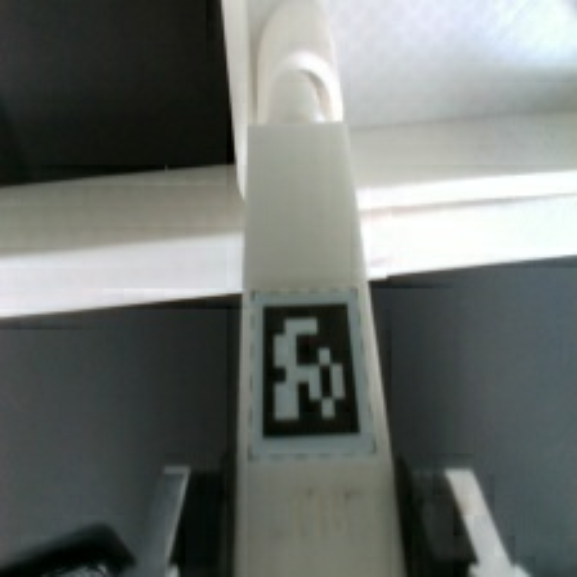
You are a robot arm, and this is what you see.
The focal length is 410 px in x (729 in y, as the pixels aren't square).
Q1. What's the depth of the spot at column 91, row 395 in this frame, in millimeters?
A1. Around 264mm.

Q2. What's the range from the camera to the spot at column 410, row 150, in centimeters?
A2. Around 18.3cm.

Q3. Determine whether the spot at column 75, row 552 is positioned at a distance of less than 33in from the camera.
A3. Yep.

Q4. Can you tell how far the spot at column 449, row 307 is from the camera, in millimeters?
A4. Around 243mm.

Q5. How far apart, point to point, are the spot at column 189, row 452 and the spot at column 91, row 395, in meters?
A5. Around 0.068m.

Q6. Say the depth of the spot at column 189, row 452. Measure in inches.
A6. Around 11.5in.

